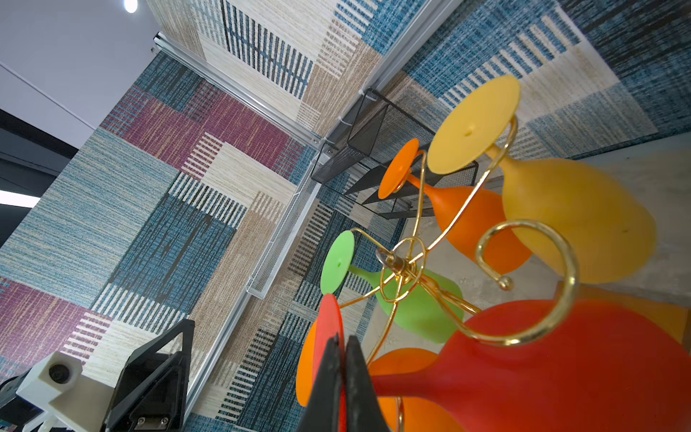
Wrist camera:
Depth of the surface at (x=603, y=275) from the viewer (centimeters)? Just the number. 19.1
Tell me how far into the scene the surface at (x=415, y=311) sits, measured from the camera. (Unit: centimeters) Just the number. 28.9
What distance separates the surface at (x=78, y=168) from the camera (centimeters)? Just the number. 62.9
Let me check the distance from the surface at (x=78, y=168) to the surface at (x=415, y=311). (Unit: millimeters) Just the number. 871
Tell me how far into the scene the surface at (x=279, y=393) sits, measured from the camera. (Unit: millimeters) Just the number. 752
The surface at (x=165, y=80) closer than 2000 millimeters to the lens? Yes
